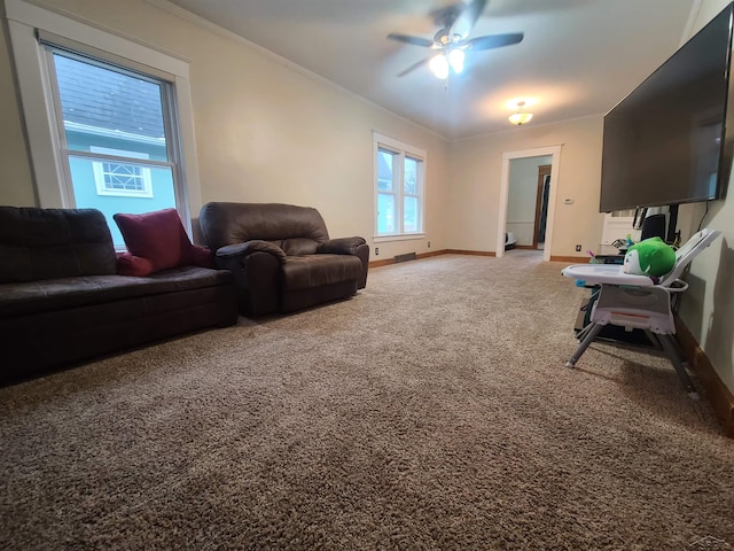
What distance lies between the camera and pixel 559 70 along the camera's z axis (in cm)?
355

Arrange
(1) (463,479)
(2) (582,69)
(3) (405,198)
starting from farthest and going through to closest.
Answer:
(3) (405,198), (2) (582,69), (1) (463,479)

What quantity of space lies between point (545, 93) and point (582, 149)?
1.66 m

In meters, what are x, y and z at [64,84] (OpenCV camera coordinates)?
(-2.15, -1.36, 2.10)

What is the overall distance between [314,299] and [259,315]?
479 mm

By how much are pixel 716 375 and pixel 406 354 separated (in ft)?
4.37

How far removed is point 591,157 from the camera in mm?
5160

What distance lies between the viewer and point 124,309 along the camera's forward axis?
171 centimetres

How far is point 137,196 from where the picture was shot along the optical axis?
2.52 metres

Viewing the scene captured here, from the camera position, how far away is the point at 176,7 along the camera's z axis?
2457 mm

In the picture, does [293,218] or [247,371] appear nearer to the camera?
[247,371]

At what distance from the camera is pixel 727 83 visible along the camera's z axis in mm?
1215

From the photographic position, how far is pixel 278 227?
3.01 m

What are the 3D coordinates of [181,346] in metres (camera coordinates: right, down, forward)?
(-1.17, 0.44, 1.86)

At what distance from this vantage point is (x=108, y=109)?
2309mm

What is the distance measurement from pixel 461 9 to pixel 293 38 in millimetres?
1602

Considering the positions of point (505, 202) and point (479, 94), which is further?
point (505, 202)

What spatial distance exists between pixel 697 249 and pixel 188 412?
2.14m

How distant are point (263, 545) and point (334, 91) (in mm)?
4517

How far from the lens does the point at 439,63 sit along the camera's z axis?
117 inches

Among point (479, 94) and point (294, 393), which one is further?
point (479, 94)

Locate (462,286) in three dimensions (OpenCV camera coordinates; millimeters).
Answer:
(1144, 130, 3521)

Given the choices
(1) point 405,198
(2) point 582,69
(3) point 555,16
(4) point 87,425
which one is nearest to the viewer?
(4) point 87,425
